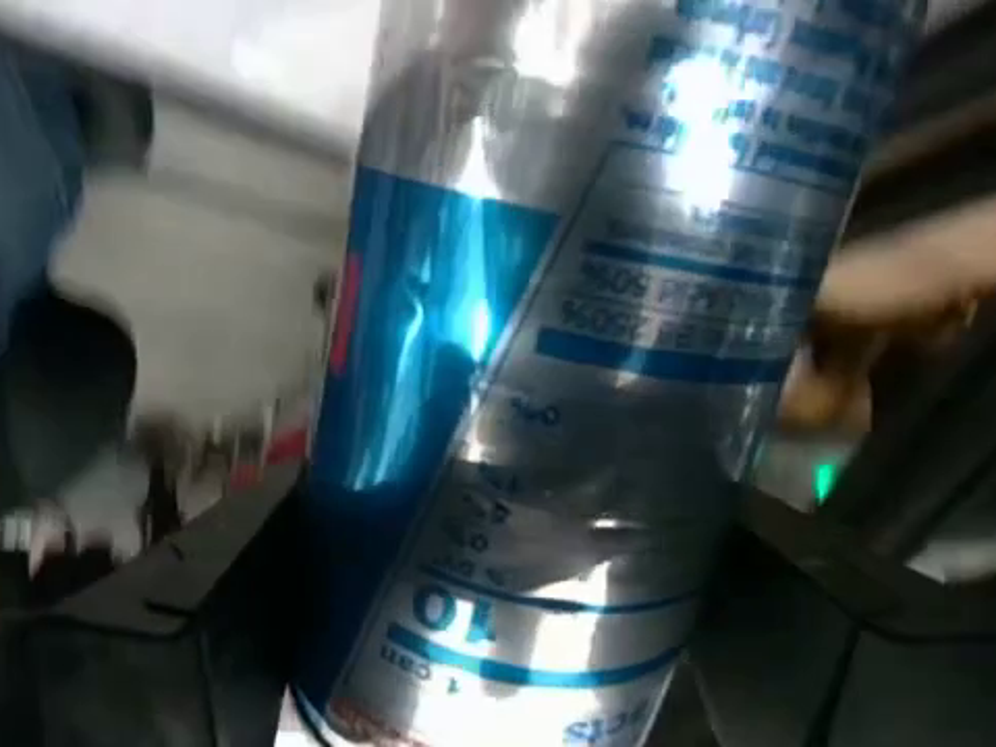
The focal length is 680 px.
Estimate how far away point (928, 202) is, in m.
0.220
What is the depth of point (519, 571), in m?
0.074
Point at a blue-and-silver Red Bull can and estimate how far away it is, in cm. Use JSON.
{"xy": [617, 142], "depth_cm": 6.3}
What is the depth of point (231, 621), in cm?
6.4
